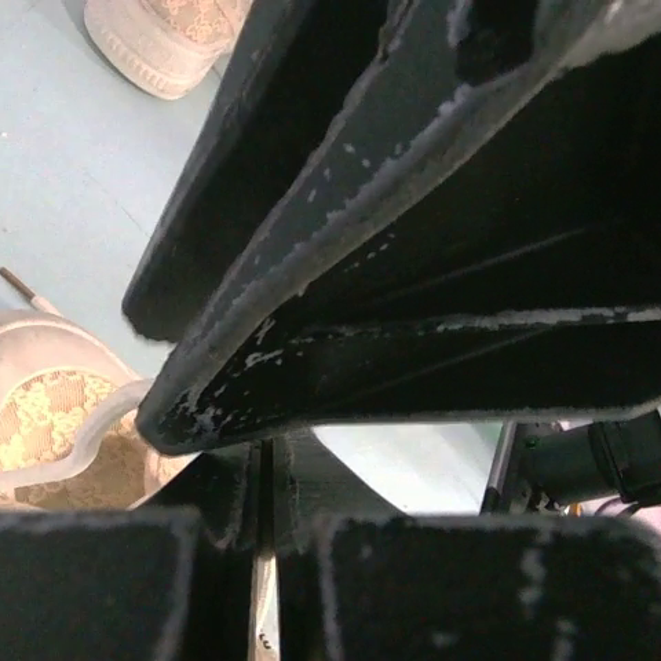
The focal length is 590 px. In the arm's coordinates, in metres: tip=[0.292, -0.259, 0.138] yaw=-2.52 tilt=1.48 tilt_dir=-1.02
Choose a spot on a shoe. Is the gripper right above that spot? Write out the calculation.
Shoe: pixel (160, 37)
Going straight down, the gripper lands at: (111, 482)
Offset right in the picture: about -0.009 m (as if seen from straight overhead; perspective puts the point's pixel right of the landing spot)
Offset up in the picture: about 0.267 m
Picture right, in the arm's axes = (cos(yaw), sin(yaw)) = (cos(-2.52), sin(-2.52)) = (-0.813, -0.582)
Picture up, in the arm's axes = (-sin(yaw), cos(yaw)) = (0.582, -0.813)
Move = offset right * picture right + offset up * picture up = -0.009 * (-0.813, -0.582) + 0.267 * (0.582, -0.813) = (0.163, -0.212) m
Target = tip + move = (0.292, -0.259) + (0.163, -0.212) = (0.455, -0.471) m
Distance to move = sqrt(0.163^2 + (-0.212)^2) = 0.267 m
Lined up (within 0.02 m)? 0.267 >= 0.02, so no
